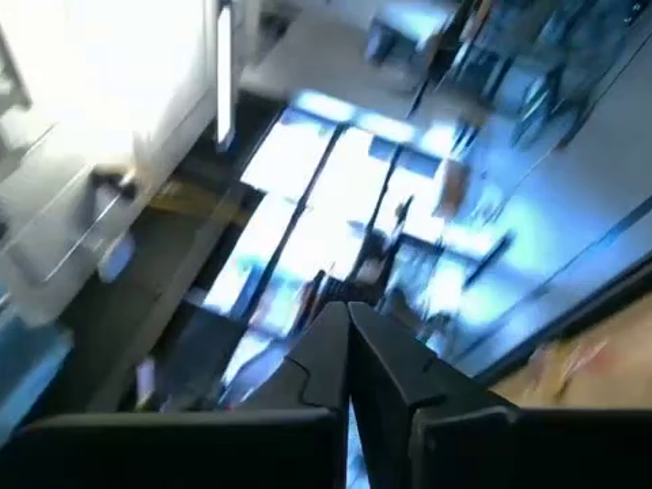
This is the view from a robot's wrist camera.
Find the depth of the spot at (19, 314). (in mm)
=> 2309 millimeters
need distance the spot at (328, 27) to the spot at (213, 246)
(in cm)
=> 184.2 centimeters
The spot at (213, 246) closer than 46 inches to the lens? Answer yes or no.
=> no
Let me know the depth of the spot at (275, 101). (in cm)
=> 325.6 centimeters
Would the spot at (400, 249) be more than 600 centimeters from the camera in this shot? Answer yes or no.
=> no
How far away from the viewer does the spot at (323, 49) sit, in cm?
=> 327.5 centimeters
